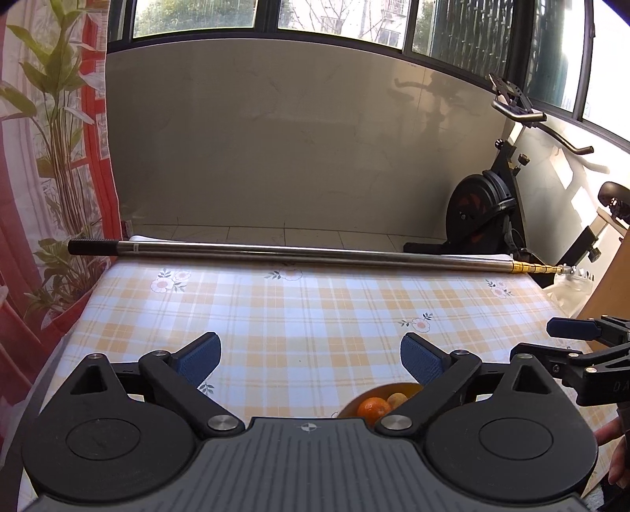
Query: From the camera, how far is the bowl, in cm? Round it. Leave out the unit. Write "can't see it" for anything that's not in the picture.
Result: 30
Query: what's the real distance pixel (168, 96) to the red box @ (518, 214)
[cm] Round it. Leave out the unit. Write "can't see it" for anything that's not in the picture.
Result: can't see it
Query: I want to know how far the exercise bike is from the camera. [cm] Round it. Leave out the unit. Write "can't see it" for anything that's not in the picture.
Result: 118
